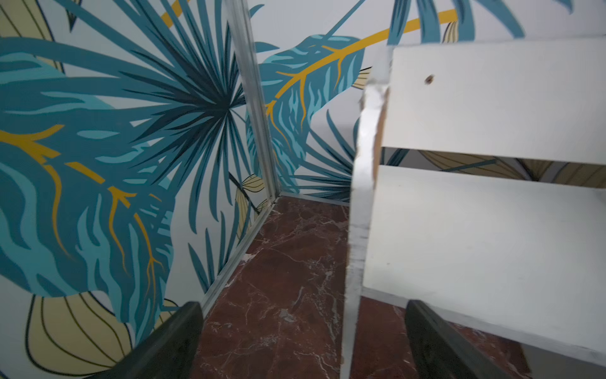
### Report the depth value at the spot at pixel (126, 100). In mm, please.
272 millimetres

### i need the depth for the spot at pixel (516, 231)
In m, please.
0.166 metres

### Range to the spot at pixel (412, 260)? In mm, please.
154 millimetres

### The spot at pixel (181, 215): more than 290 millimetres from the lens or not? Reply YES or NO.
YES

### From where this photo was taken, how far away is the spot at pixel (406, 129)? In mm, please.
199 millimetres

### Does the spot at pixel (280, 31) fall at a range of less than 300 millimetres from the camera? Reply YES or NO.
NO

